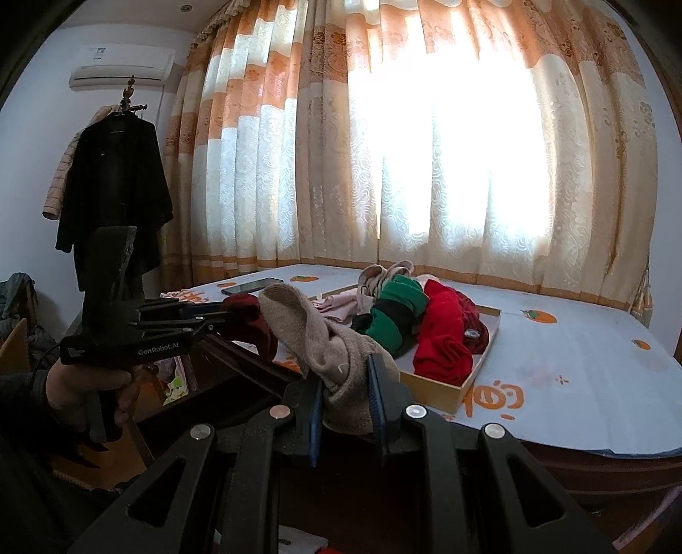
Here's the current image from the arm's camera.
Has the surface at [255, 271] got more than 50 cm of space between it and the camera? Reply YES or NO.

YES

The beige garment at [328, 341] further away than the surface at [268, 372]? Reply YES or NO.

NO

